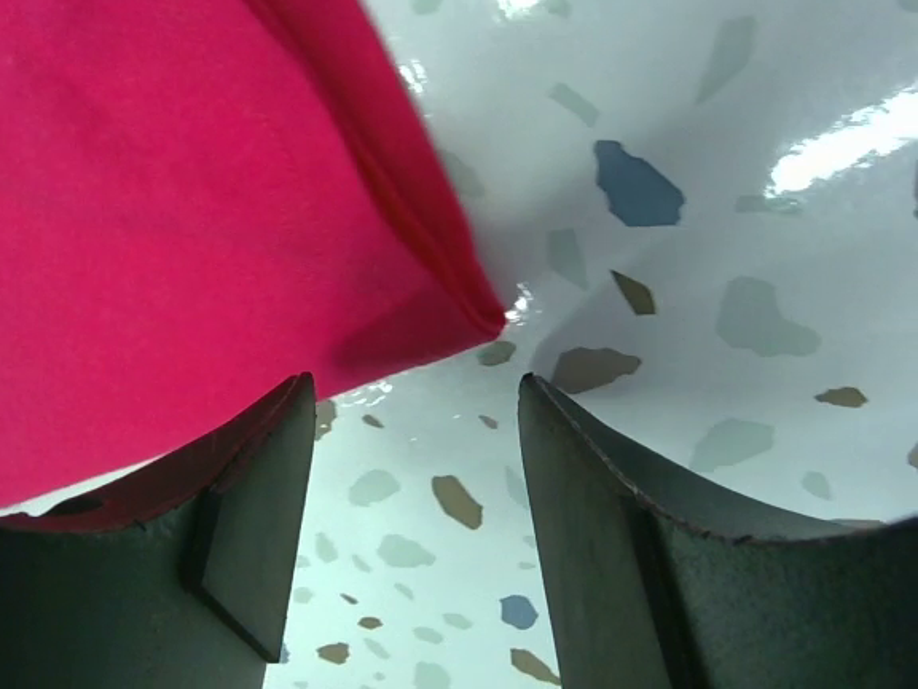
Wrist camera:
Could you work out how far sideways the hand needs to shift to line up with the red cloth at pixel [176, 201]? Tell me briefly.
Probably 6.2 cm left.

